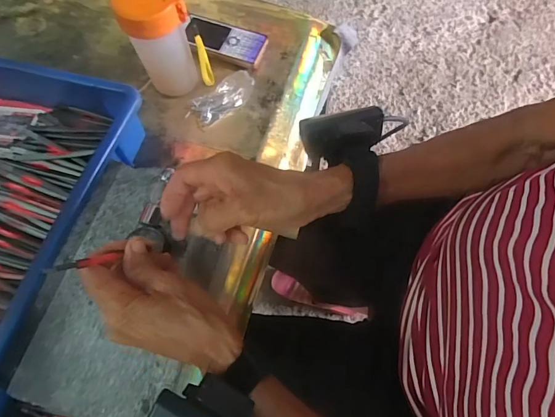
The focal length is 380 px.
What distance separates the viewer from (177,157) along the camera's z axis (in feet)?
1.568

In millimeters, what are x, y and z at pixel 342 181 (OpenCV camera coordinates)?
(50, -21, 286)

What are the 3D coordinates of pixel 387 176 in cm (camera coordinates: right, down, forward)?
(8.7, -2.5, 29.6)

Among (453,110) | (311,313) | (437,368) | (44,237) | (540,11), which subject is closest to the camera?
(437,368)

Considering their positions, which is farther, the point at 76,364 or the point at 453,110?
the point at 453,110

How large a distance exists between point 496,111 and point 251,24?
0.868 m

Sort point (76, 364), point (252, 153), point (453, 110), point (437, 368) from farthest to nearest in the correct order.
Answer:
point (453, 110) > point (252, 153) > point (76, 364) > point (437, 368)

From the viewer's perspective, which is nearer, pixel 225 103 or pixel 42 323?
pixel 42 323

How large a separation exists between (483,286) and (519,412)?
81 mm

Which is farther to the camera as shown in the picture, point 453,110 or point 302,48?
point 453,110

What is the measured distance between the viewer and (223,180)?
28.5cm

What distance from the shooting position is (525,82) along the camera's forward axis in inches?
44.99

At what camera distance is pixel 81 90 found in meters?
0.444

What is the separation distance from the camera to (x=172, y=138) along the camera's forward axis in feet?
1.596

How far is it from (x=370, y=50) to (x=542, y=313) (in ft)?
3.906

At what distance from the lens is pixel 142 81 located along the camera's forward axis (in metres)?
0.526

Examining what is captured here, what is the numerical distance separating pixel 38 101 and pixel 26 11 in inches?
7.81

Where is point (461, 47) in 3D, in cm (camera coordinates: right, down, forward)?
(60.1, -52.5, 122.4)

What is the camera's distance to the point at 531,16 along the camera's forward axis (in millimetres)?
1244

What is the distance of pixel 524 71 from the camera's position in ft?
3.823

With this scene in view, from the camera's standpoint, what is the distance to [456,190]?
1.053 ft

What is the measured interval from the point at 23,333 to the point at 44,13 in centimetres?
47.6

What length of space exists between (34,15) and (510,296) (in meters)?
0.698
